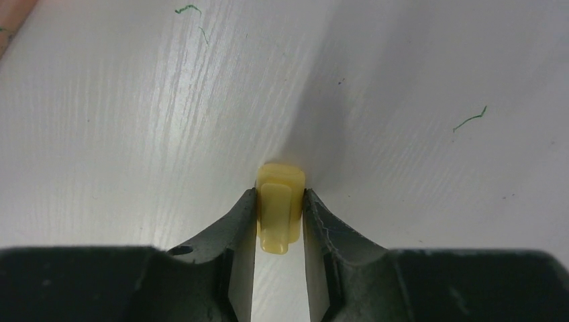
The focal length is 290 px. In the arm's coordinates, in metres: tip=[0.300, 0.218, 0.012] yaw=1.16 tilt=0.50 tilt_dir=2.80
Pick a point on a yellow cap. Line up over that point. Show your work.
Yellow cap: pixel (281, 179)
Going straight down, the gripper lands at: (279, 194)
Offset right in the picture: about 0.002 m
Offset up in the picture: about 0.014 m
Picture right, in the arm's axes = (cos(yaw), sin(yaw)) = (cos(1.16), sin(1.16)) = (0.399, 0.917)
Picture up, in the arm's axes = (-sin(yaw), cos(yaw)) = (-0.917, 0.399)
Move = offset right * picture right + offset up * picture up = 0.002 * (0.399, 0.917) + 0.014 * (-0.917, 0.399) = (-0.012, 0.007) m
Target = tip + move = (0.300, 0.218) + (-0.012, 0.007) = (0.288, 0.225) m
Distance to move = sqrt((-0.012)^2 + 0.007^2) = 0.014 m
Lined up already (within 0.02 m)? 0.014 < 0.02, so yes
